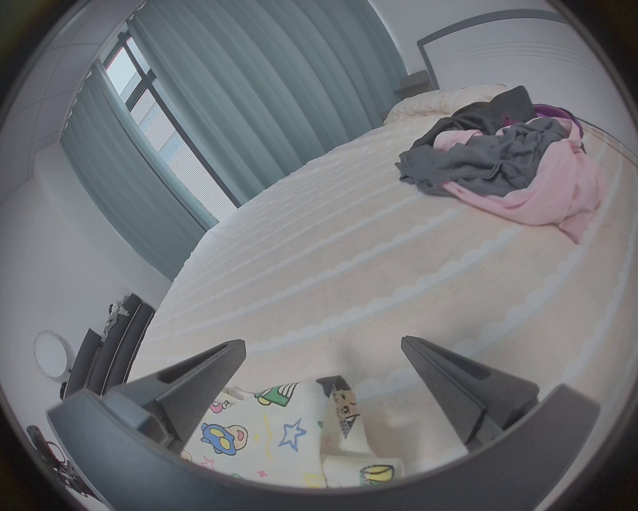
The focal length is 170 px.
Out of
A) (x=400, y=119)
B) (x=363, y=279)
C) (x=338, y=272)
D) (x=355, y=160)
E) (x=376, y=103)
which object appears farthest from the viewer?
(x=376, y=103)

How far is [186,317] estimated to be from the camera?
1.272 feet

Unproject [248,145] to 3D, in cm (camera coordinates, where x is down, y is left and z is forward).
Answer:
(-85.0, 53.7, 113.3)

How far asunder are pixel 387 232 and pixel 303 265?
14.3cm

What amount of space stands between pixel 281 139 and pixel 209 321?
1301mm

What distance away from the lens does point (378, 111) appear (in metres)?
1.097

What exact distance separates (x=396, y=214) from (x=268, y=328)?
10.10 inches

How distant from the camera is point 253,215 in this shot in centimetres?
72.0

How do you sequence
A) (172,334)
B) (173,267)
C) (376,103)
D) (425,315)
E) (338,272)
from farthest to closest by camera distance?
(173,267), (376,103), (172,334), (338,272), (425,315)

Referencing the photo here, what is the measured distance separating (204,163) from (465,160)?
1.727 metres

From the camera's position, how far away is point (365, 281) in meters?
0.201

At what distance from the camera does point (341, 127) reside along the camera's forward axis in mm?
1110

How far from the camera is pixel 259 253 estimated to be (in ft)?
1.342

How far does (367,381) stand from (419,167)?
0.333 meters

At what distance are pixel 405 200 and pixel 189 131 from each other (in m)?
1.716

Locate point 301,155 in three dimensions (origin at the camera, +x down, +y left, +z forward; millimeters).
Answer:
(-780, 127, 1217)

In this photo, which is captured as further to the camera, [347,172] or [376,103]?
[376,103]

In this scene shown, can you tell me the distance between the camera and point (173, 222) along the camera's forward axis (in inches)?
55.25

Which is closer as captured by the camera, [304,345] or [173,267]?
[304,345]

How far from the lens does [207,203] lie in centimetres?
144.3

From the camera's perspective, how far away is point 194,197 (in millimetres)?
1362

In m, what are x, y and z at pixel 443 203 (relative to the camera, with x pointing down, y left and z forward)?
(-0.079, -0.188, 0.217)

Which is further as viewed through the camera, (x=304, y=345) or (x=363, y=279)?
(x=363, y=279)
